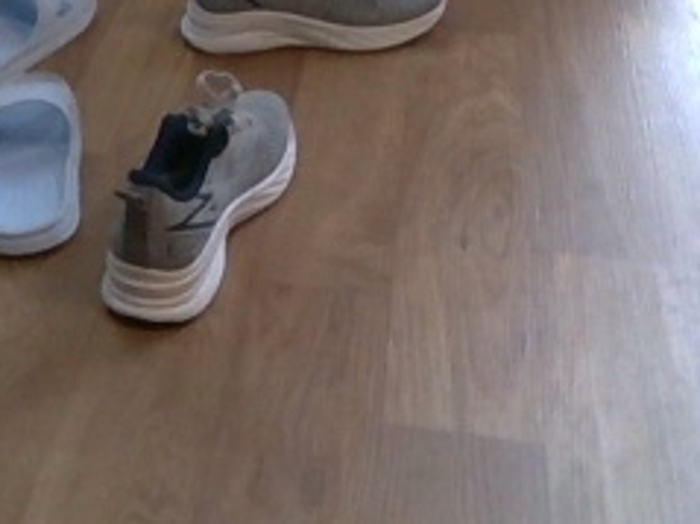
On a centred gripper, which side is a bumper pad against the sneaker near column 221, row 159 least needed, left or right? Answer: right
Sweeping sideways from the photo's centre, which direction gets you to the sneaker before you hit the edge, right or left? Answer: left
